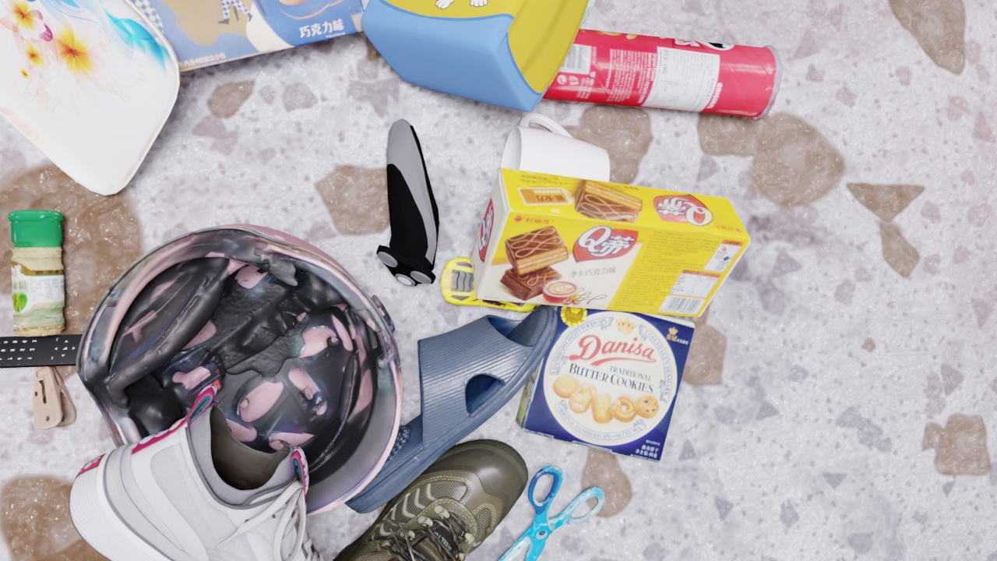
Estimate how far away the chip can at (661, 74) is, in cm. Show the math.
Edge pixels: (562, 65), (779, 86)
Actual size across the line of sight ≈ 21.2 cm
Size in pixels = √((779 − 562)² + (86 − 65)²) = 218 px
Focal length ≈ 710 px
Distance = focal length × actual size ÷ size in pixels = 710 × 21.2 ÷ 218 = 69.0 cm
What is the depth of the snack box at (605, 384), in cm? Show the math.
Edge pixels: (525, 383), (670, 419)
Actual size across the line of sight ≈ 14.9 cm
Size in pixels = √((670 − 525)² + (419 − 383)²) = 149 px
Distance = focal length × actual size ÷ size in pixels = 710 × 14.9 ÷ 149 = 71.0 cm
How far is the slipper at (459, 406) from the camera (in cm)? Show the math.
Edge pixels: (346, 502), (555, 327)
Actual size across the line of sight ≈ 25.1 cm
Size in pixels = √((555 − 346)² + (502 − 327)²) = 273 px
Distance = focal length × actual size ÷ size in pixels = 710 × 25.1 ÷ 273 = 65.3 cm
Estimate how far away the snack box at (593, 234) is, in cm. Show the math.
Edge pixels: (478, 231), (736, 262)
Actual size across the line of sight ≈ 23.8 cm
Size in pixels = √((736 − 478)² + (262 − 231)²) = 260 px
Distance = focal length × actual size ÷ size in pixels = 710 × 23.8 ÷ 260 = 65.0 cm
